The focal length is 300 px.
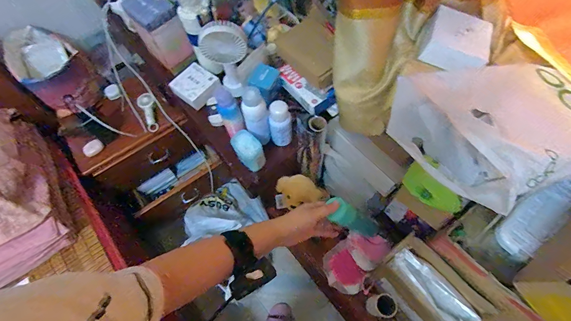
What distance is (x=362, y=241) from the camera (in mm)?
747

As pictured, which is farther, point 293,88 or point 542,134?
point 293,88

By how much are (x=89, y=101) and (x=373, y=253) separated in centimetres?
109.6

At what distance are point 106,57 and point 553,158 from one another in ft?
4.115

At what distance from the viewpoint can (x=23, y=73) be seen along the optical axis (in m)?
0.935

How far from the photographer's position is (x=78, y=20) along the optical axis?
1.069 metres

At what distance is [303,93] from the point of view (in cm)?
68.4

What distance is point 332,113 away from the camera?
705 mm

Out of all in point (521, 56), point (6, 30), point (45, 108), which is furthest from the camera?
point (45, 108)

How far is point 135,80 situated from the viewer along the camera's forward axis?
45.01 inches

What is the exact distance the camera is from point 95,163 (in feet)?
3.343

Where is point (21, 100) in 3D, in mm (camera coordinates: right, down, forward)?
(-870, -199, 996)

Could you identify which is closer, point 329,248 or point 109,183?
point 329,248

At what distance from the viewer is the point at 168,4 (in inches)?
28.87

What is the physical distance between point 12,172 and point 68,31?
1.806 ft

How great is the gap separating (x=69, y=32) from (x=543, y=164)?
137.4 centimetres

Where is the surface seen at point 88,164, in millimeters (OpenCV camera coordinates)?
(-658, 13, 1009)

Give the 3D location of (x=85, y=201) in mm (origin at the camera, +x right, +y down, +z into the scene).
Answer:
(-601, 123, 910)

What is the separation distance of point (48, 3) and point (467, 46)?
115.9 cm

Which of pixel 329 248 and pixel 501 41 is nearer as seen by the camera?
pixel 501 41

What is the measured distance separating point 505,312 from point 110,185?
118.9 centimetres

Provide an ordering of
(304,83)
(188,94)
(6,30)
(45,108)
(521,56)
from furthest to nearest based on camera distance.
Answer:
(45,108) > (6,30) > (188,94) > (304,83) > (521,56)

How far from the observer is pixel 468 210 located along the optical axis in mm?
523
